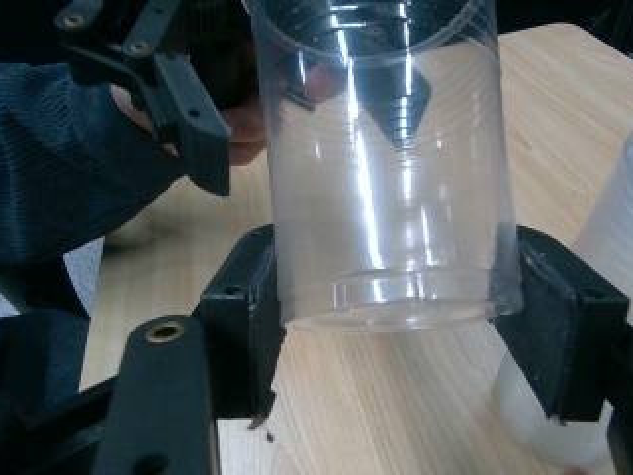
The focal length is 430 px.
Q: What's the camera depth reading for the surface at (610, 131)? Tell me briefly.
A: 39.9 cm from the camera.
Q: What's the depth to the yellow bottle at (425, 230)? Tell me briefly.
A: I can't tell, because I don't see any yellow bottle.
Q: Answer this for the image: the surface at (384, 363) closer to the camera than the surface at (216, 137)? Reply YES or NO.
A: NO
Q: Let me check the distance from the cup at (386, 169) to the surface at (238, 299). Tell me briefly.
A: Roughly 3.3 cm.
